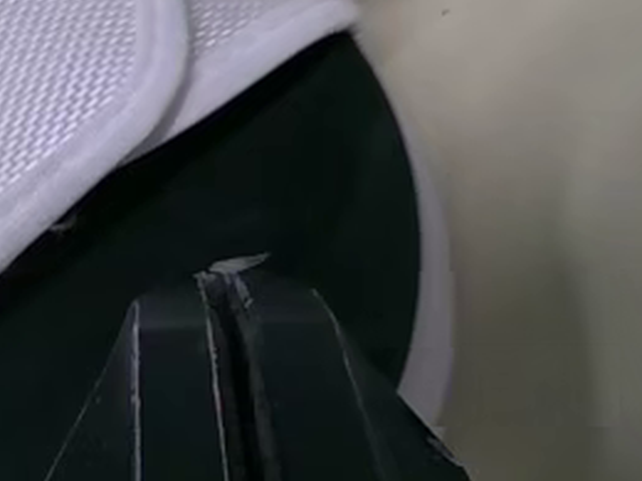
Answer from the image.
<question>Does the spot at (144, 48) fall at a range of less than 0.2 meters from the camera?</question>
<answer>yep</answer>
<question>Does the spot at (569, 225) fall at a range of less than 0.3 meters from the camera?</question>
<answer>yep</answer>
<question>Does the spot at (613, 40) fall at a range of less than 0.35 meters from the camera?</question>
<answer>yep</answer>
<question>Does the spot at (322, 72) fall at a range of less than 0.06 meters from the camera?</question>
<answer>nope</answer>
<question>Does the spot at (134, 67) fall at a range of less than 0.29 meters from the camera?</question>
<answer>yep</answer>
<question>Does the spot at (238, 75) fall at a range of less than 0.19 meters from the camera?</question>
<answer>yep</answer>
